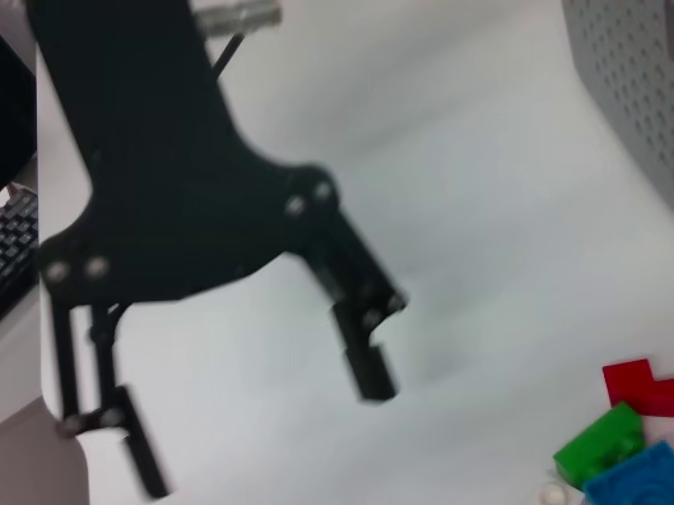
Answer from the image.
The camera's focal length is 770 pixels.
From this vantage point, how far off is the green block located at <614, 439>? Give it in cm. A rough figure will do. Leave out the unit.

26

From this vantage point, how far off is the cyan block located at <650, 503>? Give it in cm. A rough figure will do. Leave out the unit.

25

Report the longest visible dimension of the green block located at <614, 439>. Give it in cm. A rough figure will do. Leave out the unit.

3

